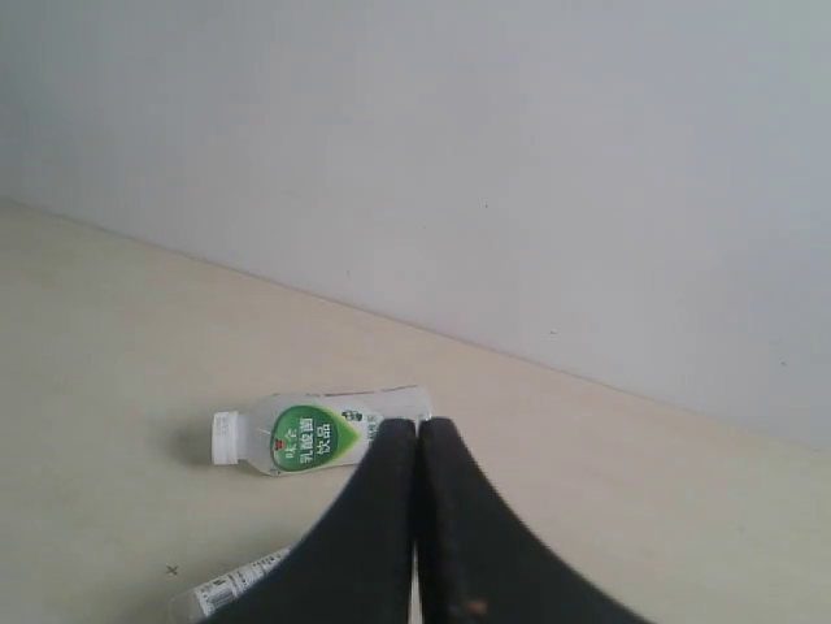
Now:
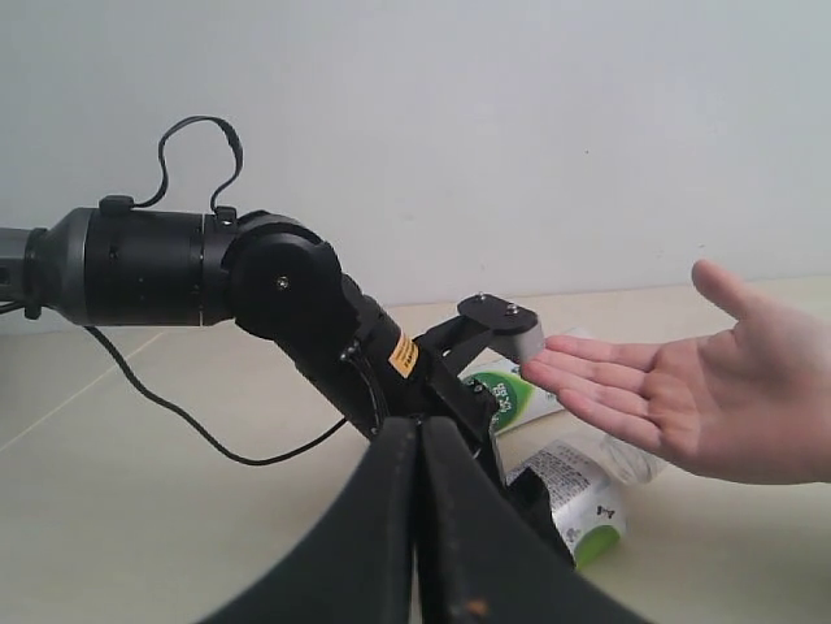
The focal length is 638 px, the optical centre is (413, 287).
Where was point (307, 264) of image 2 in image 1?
moved
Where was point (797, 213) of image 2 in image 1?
[644, 336]
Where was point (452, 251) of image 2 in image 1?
[324, 245]
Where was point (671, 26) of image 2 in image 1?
[607, 128]
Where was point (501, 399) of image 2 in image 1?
[322, 441]
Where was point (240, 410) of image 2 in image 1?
[28, 341]
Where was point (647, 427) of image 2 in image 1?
hidden
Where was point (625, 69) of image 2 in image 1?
[551, 147]
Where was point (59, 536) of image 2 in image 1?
out of view
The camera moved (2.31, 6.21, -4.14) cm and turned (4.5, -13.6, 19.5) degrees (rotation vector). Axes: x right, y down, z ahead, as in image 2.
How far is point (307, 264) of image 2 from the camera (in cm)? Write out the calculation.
In image 1: it moved, so can't triangulate
Depth by eye ≈ 29.8 cm
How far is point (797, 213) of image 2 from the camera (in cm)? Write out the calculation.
In image 1: (644, 336)
Lens distortion: small
With the camera's turn undone = (644, 336) rotated by (-4.5, 13.6, -19.5) degrees = (847, 277)
Shift in y = 277 − 213 = 64 px
Pixels from centre = 277 − 287 = -10 px
Depth = (focal length × move down − pixels from centre × move ahead) / shift = (638 × 6.21 − (-10) × (-4.14)) / 64 = (3961.98 − 41.4) / 64 = 3920.58 / 64 = 61.3 cm
